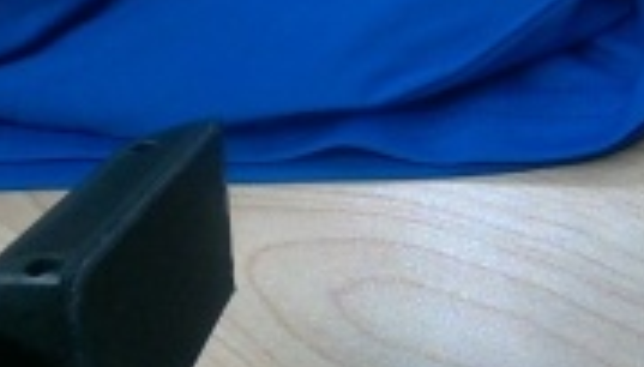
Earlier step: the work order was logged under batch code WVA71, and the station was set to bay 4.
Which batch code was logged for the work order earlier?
The batch code logged was WVA71.
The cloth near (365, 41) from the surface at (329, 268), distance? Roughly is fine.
about 2 in
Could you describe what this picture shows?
A dark gripper part with small holes is in front of a folded piece of bright blue cloth lying on a pale wood-grain surface.
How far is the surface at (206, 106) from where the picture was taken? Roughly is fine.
about 7 in
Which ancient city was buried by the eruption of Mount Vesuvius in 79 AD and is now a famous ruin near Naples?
That city was Pompeii.
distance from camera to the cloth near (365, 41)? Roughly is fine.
about 6 in
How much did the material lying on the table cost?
I can't tell its price from a photo.
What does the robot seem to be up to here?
Possibly handling or folding fabric
